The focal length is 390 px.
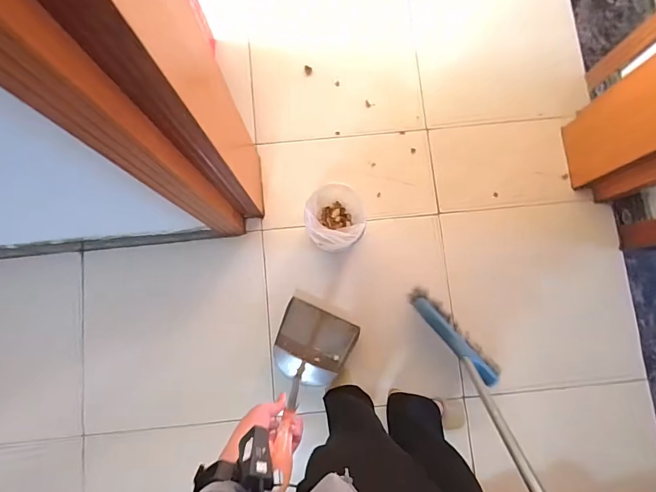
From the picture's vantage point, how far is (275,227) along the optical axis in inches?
54.71

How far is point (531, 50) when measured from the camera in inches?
63.11

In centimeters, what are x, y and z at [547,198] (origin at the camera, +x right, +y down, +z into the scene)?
(83.5, -17.9, 149.6)

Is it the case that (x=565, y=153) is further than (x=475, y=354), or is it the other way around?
(x=565, y=153)

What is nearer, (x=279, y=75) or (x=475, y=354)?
(x=475, y=354)

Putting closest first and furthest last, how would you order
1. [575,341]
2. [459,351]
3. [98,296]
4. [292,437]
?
1. [292,437]
2. [459,351]
3. [98,296]
4. [575,341]

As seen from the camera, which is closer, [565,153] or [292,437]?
[292,437]

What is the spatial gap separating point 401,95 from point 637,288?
43.86 inches

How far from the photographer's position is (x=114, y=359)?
136.0 centimetres

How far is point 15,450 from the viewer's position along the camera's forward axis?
53.87 inches

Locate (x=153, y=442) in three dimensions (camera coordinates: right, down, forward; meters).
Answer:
(-0.609, 0.685, 1.374)

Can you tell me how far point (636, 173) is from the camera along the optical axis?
3.940ft

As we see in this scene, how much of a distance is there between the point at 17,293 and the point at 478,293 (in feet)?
5.768

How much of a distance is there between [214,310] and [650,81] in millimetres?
1547

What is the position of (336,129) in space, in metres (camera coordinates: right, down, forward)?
(0.031, -0.430, 1.456)

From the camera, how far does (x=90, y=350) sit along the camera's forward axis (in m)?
1.328

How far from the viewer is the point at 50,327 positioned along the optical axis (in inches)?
57.95

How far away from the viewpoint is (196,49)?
2.287 feet

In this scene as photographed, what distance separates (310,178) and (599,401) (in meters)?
1.347

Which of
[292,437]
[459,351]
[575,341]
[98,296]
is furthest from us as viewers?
[575,341]

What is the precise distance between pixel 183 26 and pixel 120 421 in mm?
1270

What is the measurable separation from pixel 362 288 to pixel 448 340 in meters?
0.328

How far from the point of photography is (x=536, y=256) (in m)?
1.551
